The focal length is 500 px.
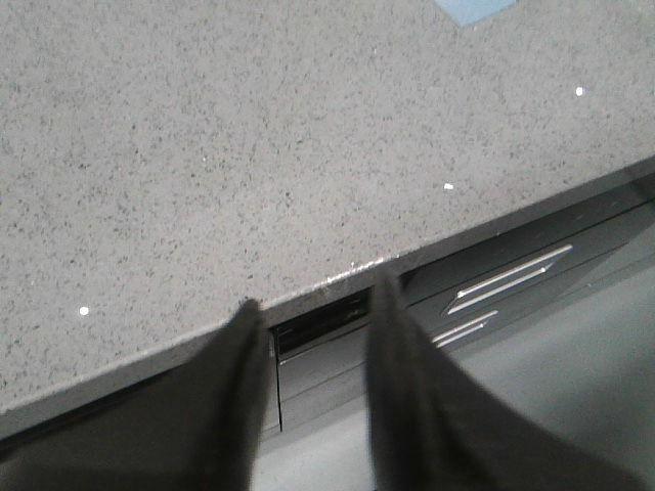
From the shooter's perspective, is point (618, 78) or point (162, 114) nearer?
point (162, 114)

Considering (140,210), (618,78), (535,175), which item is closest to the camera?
(140,210)

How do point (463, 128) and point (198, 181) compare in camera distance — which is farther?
point (463, 128)

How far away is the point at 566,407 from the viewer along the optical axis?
3.433 ft

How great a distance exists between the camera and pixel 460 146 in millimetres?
341

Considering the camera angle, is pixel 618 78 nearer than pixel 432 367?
No

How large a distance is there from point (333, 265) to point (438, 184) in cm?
9.0

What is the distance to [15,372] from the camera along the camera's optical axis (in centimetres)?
25.6

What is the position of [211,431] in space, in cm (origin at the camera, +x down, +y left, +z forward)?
(2.8, 1.6, 6.8)

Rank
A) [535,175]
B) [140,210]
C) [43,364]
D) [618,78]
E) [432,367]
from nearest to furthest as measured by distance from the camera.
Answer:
1. [432,367]
2. [43,364]
3. [140,210]
4. [535,175]
5. [618,78]

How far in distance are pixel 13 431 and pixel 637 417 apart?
116.2 cm

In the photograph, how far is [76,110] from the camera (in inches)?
13.12

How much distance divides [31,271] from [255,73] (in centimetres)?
19.2

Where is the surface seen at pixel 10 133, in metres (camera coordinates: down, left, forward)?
(-0.057, 0.202, 0.322)

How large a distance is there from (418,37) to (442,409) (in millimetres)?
362

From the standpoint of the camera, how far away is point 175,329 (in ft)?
0.890

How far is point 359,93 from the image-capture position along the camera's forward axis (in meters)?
0.357

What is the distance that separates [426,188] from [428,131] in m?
0.047

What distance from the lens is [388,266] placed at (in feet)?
1.008

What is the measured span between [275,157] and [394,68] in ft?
0.386

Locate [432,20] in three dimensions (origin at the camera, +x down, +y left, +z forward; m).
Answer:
(-0.158, -0.082, 0.396)

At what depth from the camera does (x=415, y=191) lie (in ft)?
1.056

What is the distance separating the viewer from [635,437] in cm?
102.8
